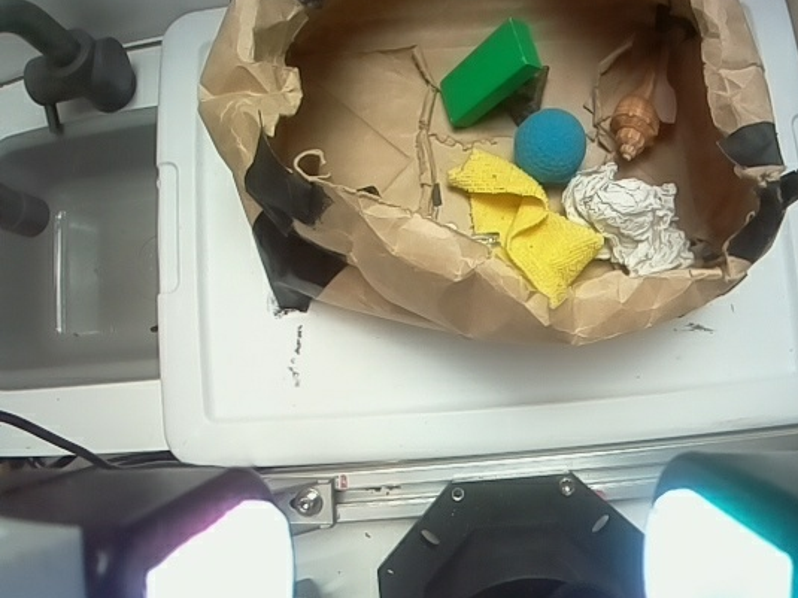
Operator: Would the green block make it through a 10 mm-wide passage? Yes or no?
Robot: no
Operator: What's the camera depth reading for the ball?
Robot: 270 mm
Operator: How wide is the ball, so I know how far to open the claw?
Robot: 41 mm
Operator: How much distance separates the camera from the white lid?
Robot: 286 mm
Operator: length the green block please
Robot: 64 mm
